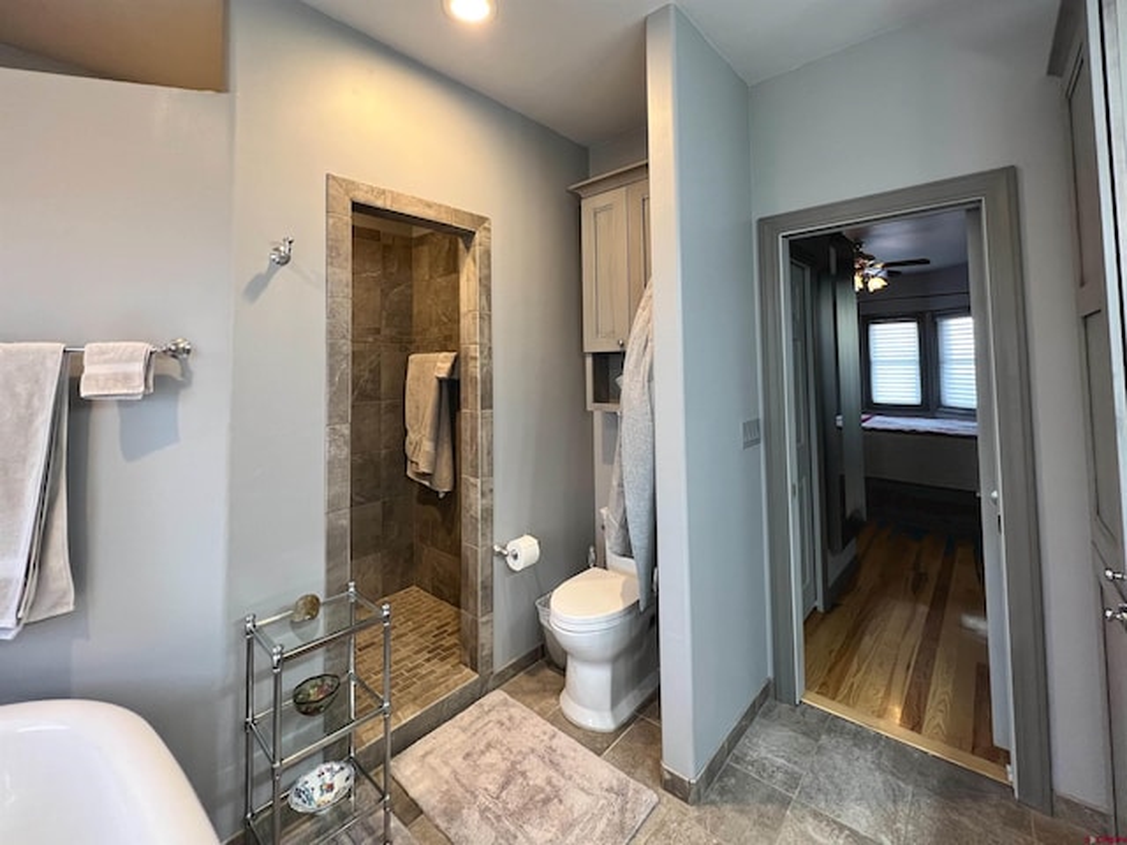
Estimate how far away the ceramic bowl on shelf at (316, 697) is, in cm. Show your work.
Edge pixels: (292, 693), (337, 693)
Real span ≈ 15.3 cm
Span in the image = 337 - 292 = 45 px
Focal length ≈ 480 px
Distance from the camera = focal length · real span / span in the image = 480 · 15.3 / 45 = 163.2 cm
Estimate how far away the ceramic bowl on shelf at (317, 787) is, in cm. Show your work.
Edge pixels: (291, 808), (353, 767)
Real span ≈ 24.5 cm
Span in the image = √((353 - 291)² + (808 - 767)²) = 74 px
Distance from the camera = focal length · real span / span in the image = 480 · 24.5 / 74 = 158.9 cm
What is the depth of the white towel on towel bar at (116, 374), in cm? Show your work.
Edge pixels: (80, 375), (152, 375)
Real span ≈ 19.6 cm
Span in the image = 152 - 80 = 72 px
Distance from the camera = focal length · real span / span in the image = 480 · 19.6 / 72 = 130.7 cm
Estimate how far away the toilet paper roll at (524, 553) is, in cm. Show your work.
Edge pixels: (503, 558), (539, 543)
Real span ≈ 18.5 cm
Span in the image = √((539 - 503)² + (558 - 543)²) = 39 px
Distance from the camera = focal length · real span / span in the image = 480 · 18.5 / 39 = 227.7 cm
